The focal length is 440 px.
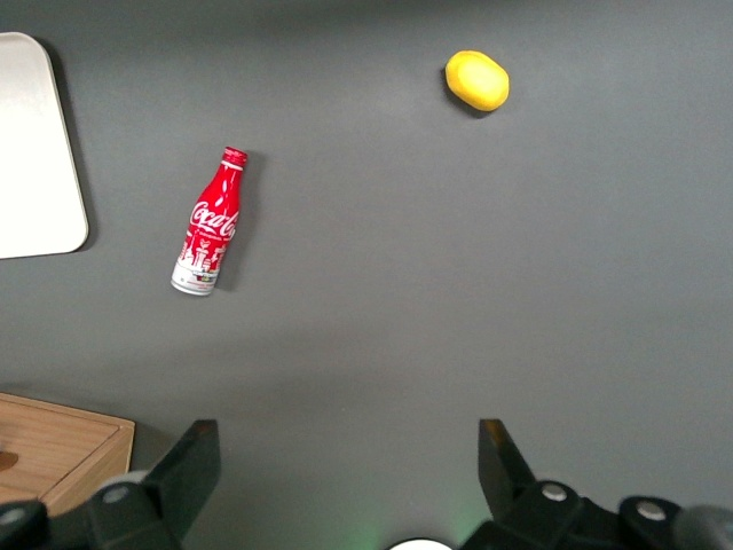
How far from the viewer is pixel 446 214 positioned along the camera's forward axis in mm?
587

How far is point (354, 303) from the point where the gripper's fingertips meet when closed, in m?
0.457

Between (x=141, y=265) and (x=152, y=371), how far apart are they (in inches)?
6.13

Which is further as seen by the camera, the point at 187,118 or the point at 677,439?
the point at 677,439

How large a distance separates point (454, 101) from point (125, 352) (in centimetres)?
56.7

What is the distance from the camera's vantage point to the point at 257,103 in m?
0.557

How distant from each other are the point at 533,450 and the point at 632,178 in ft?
1.358

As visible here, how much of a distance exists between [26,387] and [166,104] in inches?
17.99

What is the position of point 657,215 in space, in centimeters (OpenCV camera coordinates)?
(38.6, -8.0, 59.0)

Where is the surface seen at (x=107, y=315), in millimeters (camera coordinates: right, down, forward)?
(-371, 56, 614)

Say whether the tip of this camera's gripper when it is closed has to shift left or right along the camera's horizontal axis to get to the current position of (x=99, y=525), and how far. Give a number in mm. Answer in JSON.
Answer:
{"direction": "left", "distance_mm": 46}

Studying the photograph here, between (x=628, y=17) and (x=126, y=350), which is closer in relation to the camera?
(x=628, y=17)

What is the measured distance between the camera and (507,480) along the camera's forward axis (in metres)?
0.104

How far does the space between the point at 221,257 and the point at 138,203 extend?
0.137 m

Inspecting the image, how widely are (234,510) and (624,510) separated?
717 mm

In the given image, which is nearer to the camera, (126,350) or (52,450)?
(52,450)

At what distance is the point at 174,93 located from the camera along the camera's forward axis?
554mm

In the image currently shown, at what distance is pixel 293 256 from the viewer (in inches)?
23.51

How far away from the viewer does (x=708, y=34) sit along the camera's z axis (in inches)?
21.48

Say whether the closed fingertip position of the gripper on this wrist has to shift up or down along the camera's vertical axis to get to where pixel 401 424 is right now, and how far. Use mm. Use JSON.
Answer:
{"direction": "down", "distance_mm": 166}

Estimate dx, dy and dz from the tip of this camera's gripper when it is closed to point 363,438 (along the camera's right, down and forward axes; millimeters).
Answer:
(-2, 188, 498)

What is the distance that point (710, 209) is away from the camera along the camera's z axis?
1.932 ft

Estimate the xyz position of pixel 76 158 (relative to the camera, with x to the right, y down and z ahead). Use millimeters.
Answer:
(-385, -152, 570)

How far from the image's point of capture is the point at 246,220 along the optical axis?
587mm

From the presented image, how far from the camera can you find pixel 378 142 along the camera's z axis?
0.568 m
